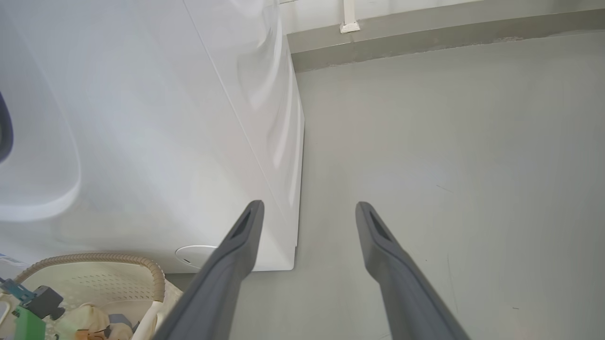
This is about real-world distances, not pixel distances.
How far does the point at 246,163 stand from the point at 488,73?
801 millimetres

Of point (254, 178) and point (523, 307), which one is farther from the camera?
point (523, 307)

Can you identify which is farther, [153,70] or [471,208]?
[471,208]

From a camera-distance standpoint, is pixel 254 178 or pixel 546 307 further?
pixel 546 307

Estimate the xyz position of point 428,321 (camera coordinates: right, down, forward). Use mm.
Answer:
(30, 36, 54)

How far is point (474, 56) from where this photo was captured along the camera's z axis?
2.427 ft

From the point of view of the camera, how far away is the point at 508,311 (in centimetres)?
30.1

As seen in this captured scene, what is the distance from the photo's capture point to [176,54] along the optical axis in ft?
0.449

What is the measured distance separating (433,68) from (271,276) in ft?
2.573

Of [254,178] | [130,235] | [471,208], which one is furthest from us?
[471,208]

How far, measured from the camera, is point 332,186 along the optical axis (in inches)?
19.91

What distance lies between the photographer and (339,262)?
1.295ft

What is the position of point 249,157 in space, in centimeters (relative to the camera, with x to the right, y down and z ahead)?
(-5.2, -1.3, 22.2)

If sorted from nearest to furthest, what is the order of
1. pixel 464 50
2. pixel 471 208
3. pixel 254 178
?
1. pixel 254 178
2. pixel 471 208
3. pixel 464 50

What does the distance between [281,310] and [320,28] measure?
2.977ft

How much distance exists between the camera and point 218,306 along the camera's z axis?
2.35 inches

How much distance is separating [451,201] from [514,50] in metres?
0.679

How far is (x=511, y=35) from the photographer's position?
0.758m

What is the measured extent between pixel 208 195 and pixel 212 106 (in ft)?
0.308

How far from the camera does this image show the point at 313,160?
0.565 meters

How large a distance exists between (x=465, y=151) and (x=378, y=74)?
41.2cm

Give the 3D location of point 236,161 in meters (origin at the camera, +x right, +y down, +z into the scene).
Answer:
(-0.059, -0.008, 0.206)

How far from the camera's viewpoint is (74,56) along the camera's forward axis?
0.129m
